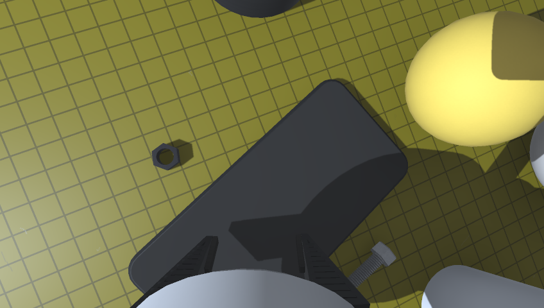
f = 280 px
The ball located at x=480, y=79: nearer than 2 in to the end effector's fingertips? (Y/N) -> N
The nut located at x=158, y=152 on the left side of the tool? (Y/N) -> Y
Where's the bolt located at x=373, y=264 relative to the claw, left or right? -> right
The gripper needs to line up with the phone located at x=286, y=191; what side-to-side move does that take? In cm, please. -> 1.6 cm to the right
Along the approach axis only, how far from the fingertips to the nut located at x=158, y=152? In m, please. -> 0.028 m
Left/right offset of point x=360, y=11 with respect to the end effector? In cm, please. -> 6.4 cm to the right
